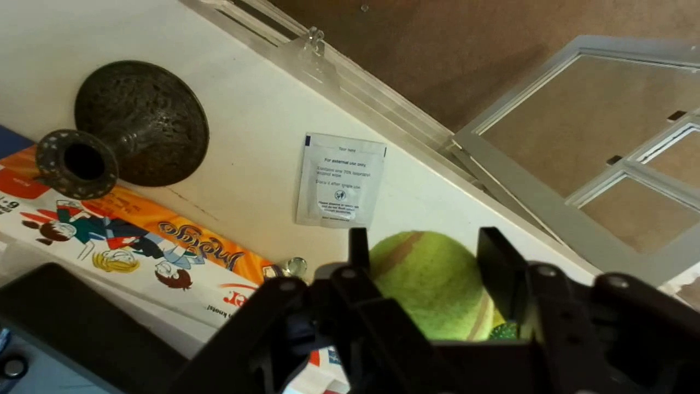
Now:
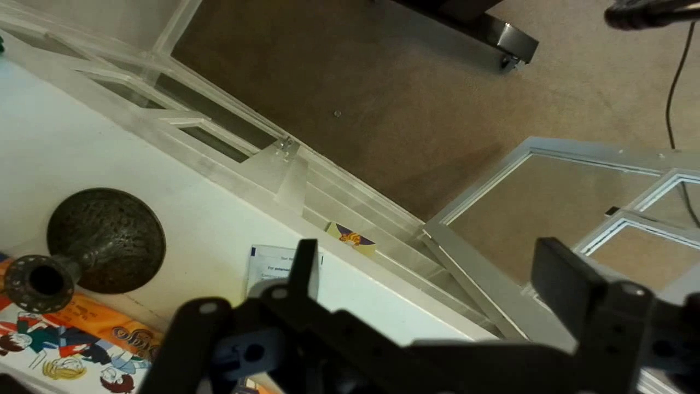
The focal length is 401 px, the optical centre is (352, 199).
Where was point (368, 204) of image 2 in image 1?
[395, 112]
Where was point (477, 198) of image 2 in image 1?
[513, 106]
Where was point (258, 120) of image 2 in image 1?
[279, 14]
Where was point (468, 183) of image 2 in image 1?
[504, 90]
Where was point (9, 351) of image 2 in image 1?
[53, 240]
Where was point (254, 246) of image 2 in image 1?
[308, 134]
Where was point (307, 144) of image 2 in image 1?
[330, 44]
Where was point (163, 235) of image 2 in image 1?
[205, 119]
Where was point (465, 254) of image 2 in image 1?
[500, 164]
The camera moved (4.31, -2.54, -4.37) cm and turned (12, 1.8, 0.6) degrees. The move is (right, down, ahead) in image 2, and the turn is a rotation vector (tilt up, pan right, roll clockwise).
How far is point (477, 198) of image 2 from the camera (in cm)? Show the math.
Same point in image 1: (513, 106)
Lens distortion: small
Without the rotation = (513, 106) rotated by (-12, -1.8, -0.6) degrees = (494, 191)
Shift in x = 494 - 477 = 17 px
Pixels from centre = 494 - 352 = 142 px
Depth = (focal length * move right - pixels from centre * move ahead) / shift = (401 * 4.31 - 142 * (-4.37)) / 17 = (1728.31 - (-620.54)) / 17 = 2348.85 / 17 = 138.2 cm
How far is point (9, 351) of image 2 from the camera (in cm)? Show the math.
Same point in image 1: (53, 240)
Lens distortion: small
Without the rotation = (53, 240) rotated by (-12, -1.8, -0.6) degrees = (19, 334)
Shift in y = 334 - 351 = -17 px
Pixels from centre = 334 - 199 = 135 px
Depth = (focal length * move down - pixels from centre * move ahead) / shift = (401 * (-2.54) - 135 * (-4.37)) / (-17) = (-1018.54 - (-589.95)) / (-17) = -428.59 / (-17) = 25.2 cm
